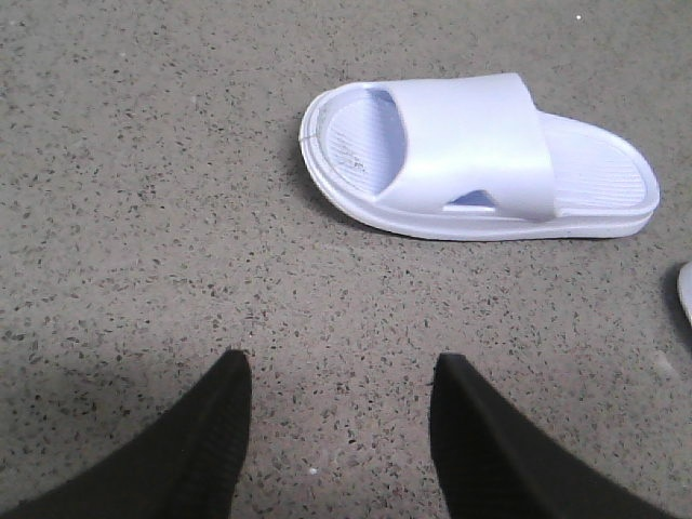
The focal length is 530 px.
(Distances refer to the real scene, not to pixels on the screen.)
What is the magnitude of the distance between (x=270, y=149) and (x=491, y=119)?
11.9cm

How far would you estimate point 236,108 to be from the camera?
0.971 ft

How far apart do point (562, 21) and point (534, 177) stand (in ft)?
0.88

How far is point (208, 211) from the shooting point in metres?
0.26

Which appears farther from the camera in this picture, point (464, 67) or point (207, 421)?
point (464, 67)

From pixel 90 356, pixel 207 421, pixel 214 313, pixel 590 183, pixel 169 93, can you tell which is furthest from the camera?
pixel 590 183

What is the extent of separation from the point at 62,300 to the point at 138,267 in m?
0.03

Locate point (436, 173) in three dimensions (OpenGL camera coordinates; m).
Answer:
(0.045, 0.032, -0.265)

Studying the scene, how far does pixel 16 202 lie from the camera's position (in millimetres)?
230

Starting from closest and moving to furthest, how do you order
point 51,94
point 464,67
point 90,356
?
point 90,356 < point 51,94 < point 464,67

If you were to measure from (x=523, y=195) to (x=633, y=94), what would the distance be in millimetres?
248

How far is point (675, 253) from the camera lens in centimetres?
36.6

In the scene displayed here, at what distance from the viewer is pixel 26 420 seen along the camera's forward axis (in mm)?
194

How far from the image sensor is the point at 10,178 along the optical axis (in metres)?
0.23

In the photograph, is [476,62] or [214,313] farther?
[476,62]

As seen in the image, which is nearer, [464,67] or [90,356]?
[90,356]

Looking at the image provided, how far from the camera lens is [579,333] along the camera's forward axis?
0.996 feet

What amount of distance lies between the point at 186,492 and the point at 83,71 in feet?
0.86

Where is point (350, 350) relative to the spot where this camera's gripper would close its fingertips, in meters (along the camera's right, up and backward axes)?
(0.002, -0.020, -0.134)

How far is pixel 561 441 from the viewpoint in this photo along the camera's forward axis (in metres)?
0.27

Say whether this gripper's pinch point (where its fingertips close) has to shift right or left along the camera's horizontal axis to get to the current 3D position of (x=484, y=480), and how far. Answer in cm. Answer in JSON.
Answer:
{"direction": "right", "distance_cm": 2.2}

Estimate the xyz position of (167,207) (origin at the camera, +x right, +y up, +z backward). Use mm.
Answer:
(-85, 15, -253)

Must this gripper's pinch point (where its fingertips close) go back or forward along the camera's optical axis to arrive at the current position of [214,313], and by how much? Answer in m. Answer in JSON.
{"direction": "forward", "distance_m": 0.120}

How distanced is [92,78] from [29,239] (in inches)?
3.74

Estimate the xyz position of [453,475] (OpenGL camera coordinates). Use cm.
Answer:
(2.0, -4.4, -10.0)

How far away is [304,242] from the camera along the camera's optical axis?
27.0 centimetres

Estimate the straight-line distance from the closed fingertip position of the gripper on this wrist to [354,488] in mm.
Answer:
127
